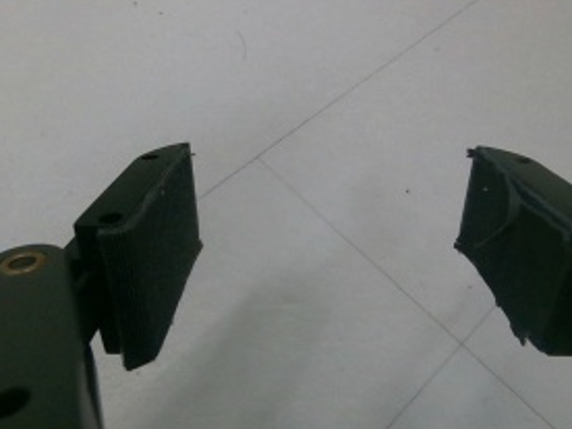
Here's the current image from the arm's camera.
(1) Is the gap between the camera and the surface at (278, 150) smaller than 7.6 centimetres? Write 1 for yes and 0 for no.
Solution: 0
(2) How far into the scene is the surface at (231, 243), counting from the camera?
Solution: 14.4 centimetres
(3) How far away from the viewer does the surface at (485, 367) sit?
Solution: 12.4 centimetres
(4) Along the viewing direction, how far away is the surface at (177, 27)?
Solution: 19.8 centimetres
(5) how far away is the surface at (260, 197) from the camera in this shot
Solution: 15.3 centimetres
